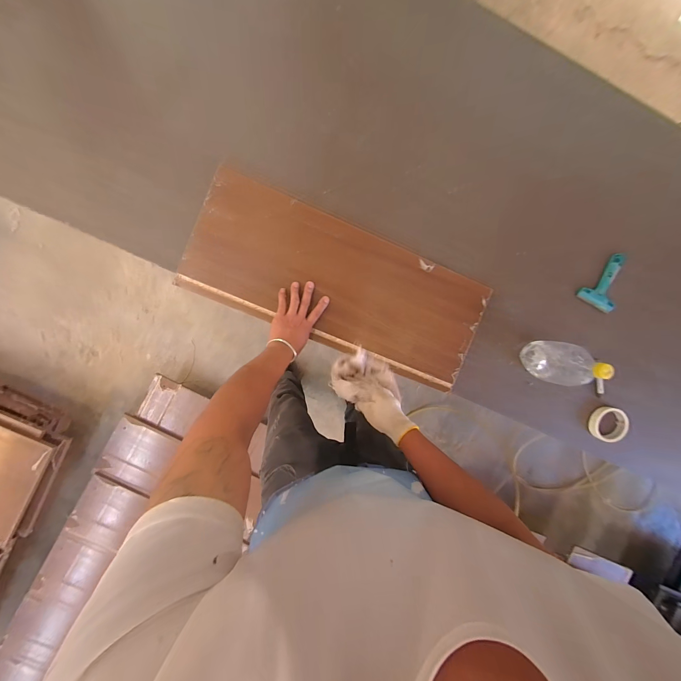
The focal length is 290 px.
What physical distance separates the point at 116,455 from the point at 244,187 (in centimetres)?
113.0

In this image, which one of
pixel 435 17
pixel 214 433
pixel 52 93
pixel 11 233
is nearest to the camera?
pixel 214 433

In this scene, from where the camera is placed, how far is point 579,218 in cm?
84.9

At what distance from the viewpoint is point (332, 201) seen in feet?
2.232

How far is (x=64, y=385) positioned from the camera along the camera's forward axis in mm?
1206

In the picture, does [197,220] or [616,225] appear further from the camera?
[616,225]

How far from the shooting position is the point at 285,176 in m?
0.651

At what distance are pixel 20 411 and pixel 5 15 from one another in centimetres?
109.7

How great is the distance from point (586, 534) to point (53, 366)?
267.5cm

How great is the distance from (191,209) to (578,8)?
1732 millimetres

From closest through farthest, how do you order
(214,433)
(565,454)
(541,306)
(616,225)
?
1. (214,433)
2. (616,225)
3. (541,306)
4. (565,454)

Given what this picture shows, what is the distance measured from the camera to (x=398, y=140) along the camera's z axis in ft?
2.231

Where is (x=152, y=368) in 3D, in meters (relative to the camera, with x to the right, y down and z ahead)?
(-0.799, 0.121, 1.251)

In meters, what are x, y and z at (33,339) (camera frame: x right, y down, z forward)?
(-1.249, -0.003, 1.197)

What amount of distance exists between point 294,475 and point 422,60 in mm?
968

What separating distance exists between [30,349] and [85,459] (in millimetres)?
504

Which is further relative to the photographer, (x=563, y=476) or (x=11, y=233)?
(x=563, y=476)

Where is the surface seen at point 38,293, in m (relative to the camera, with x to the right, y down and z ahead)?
(-1.238, -0.193, 1.204)

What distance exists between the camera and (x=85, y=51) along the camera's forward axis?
2.014 ft

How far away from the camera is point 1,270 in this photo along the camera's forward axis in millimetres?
1185

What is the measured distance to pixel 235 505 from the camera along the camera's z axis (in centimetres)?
29.4

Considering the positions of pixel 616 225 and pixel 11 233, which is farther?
pixel 11 233

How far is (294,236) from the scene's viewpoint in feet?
2.184
